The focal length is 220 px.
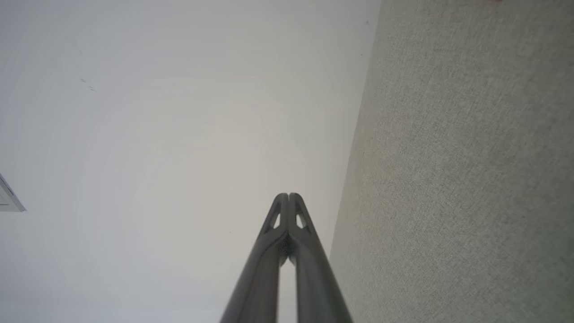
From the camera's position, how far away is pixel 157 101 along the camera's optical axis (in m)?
0.57

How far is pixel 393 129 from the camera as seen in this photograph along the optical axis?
24.3 centimetres

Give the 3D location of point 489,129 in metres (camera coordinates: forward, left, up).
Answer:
(0.133, -0.126, 0.019)

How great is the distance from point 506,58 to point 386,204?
6.78 inches

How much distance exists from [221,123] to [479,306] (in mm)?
594

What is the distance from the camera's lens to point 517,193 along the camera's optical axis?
0.12 metres

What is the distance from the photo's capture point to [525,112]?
0.11 m

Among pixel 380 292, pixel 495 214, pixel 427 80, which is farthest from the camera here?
pixel 380 292

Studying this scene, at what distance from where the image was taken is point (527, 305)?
0.358ft

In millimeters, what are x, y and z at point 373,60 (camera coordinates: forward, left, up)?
(332, -131, 151)

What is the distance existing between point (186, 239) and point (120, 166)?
33.6 cm

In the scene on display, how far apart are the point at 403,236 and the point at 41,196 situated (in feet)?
3.33

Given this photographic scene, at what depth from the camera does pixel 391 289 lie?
0.24 meters

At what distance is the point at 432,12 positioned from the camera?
0.607ft

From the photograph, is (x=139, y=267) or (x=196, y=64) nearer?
(x=196, y=64)

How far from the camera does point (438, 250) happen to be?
17.3 centimetres

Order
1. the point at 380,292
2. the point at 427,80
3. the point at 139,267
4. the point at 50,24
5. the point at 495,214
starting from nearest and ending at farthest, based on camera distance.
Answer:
the point at 495,214 → the point at 427,80 → the point at 380,292 → the point at 50,24 → the point at 139,267

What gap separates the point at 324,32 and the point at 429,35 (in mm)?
367

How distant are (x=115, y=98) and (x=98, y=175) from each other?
0.922ft

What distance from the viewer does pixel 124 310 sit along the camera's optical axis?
104.3cm

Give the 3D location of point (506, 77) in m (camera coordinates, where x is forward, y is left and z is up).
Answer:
(0.122, -0.127, 0.048)

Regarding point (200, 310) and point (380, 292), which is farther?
point (200, 310)

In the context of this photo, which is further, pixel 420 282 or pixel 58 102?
pixel 58 102
